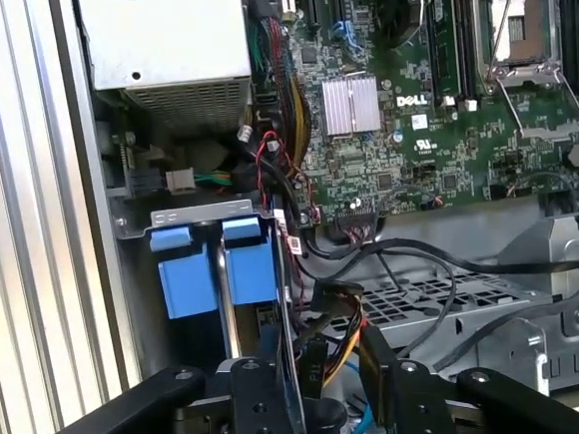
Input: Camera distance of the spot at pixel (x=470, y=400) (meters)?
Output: The spot at pixel (x=470, y=400) sits about 0.104 meters away.
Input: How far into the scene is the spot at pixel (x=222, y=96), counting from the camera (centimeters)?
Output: Around 19.3 centimeters.
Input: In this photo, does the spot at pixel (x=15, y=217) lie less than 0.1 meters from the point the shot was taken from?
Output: nope
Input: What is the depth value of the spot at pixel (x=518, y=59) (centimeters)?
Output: It's roughly 33.8 centimeters from the lens.
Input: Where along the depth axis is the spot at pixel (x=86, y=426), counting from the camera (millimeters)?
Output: 84 millimeters from the camera.
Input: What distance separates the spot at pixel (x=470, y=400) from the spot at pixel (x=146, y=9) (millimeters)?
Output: Close to 178 millimeters.
